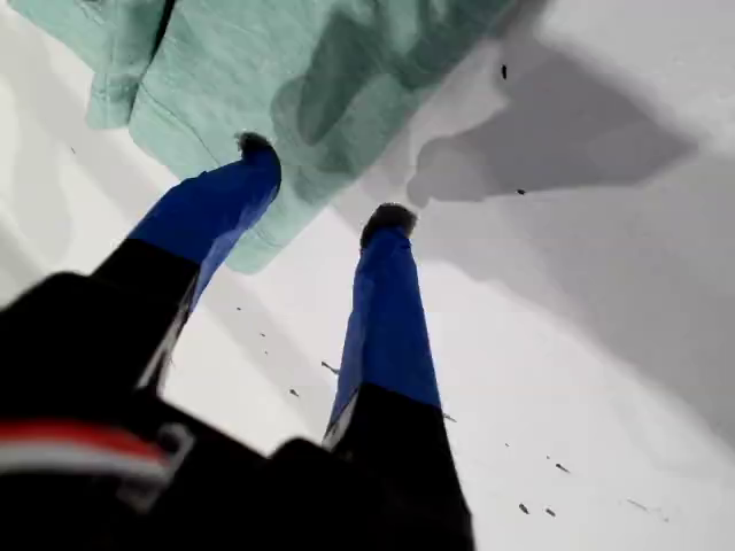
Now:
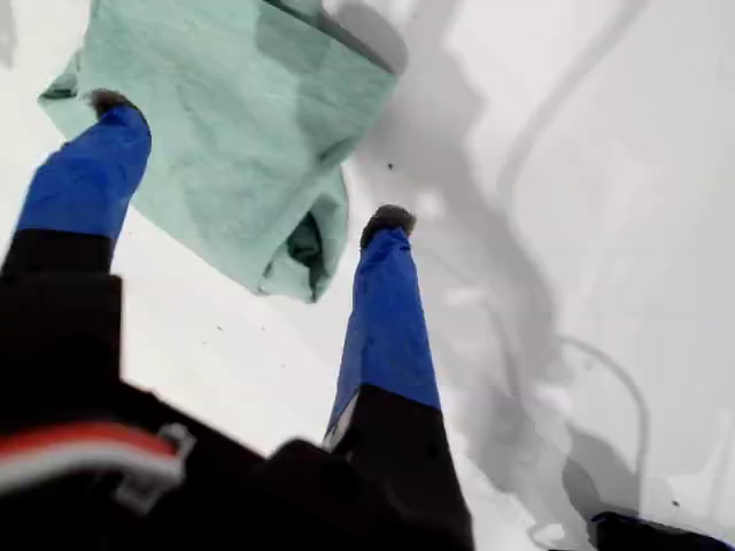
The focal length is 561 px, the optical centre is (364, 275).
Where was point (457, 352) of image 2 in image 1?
out of view
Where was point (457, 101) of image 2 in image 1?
out of view
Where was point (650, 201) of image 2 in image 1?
out of view
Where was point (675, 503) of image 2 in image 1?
out of view
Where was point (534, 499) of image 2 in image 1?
out of view
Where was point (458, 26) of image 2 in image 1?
out of view
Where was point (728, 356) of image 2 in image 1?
out of view
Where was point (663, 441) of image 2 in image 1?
out of view
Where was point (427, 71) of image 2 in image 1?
out of view
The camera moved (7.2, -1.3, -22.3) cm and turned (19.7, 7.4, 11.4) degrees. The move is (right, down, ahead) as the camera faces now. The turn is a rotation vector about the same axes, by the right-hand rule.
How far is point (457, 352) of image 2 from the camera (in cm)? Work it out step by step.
In image 1: out of view, so can't triangulate
Depth: about 35.0 cm
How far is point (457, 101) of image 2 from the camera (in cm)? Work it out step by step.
In image 1: out of view, so can't triangulate
Depth: about 29.2 cm
